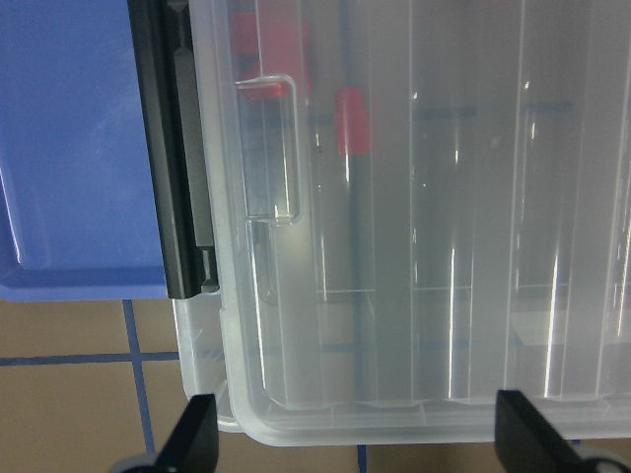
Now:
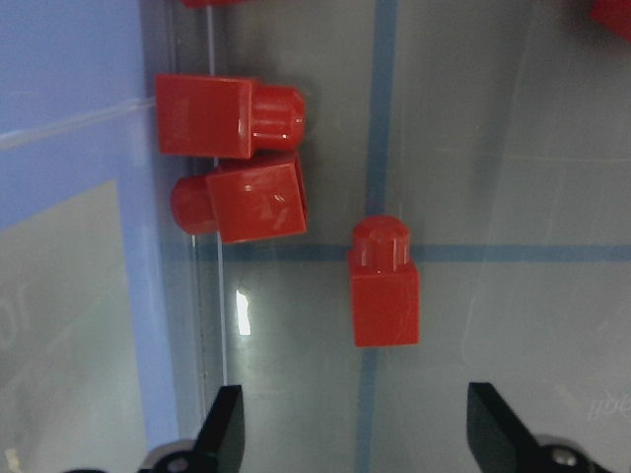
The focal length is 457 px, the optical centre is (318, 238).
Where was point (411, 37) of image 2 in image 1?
out of view
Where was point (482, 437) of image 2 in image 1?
on the gripper
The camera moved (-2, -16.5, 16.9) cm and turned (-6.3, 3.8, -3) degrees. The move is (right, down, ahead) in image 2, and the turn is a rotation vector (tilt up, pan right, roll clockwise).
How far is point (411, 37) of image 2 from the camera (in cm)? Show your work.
Same point in image 1: out of view, so can't triangulate
Depth: about 20.8 cm
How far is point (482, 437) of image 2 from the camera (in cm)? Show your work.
Same point in image 1: it moves with the camera, so can't triangulate
Depth: about 13.6 cm
